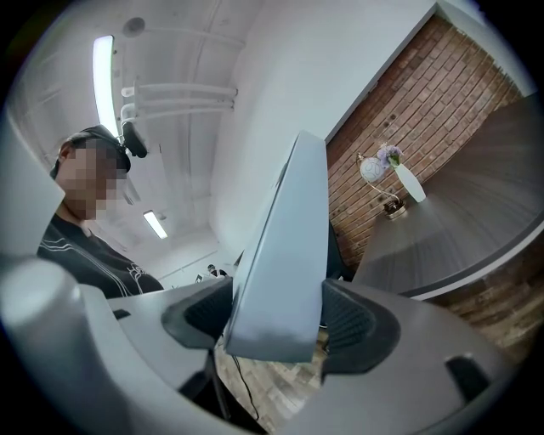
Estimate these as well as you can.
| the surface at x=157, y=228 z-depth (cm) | 242.0 |
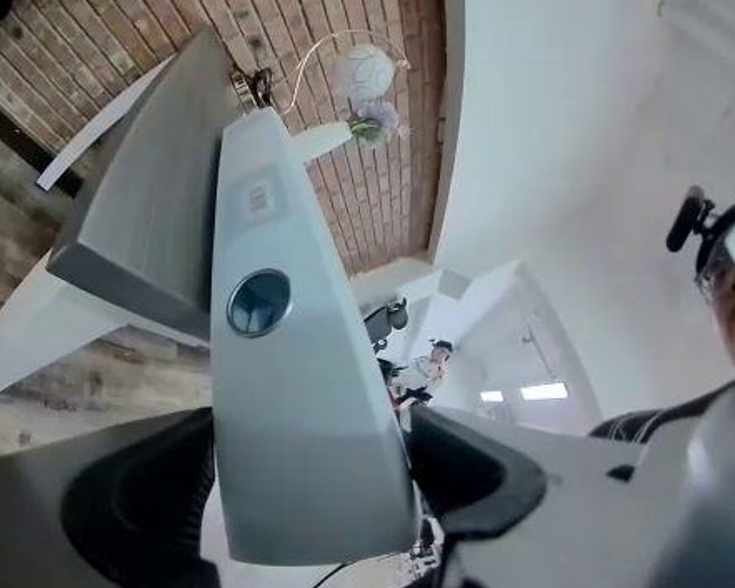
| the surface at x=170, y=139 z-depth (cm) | 10.8 |
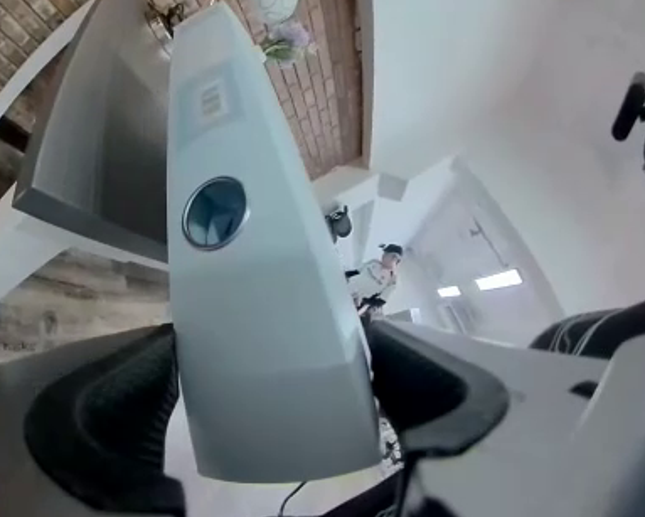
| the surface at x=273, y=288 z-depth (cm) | 10.0 |
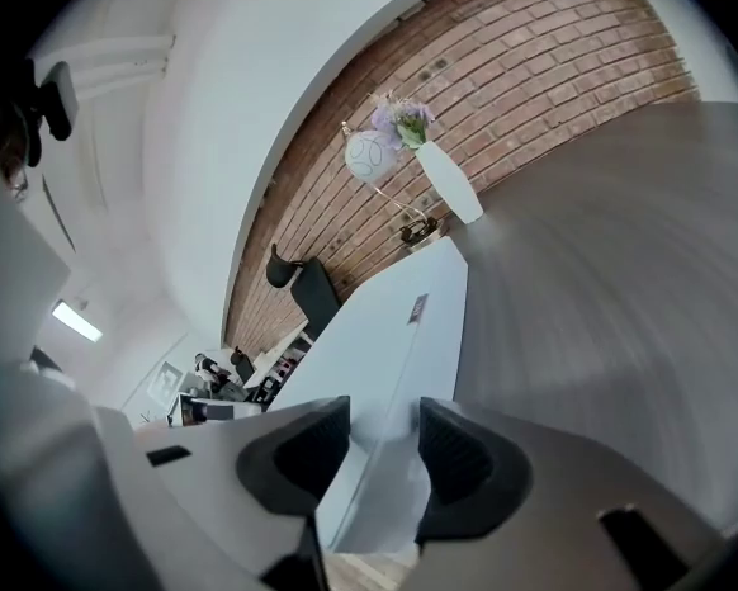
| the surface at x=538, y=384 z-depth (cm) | 9.0 |
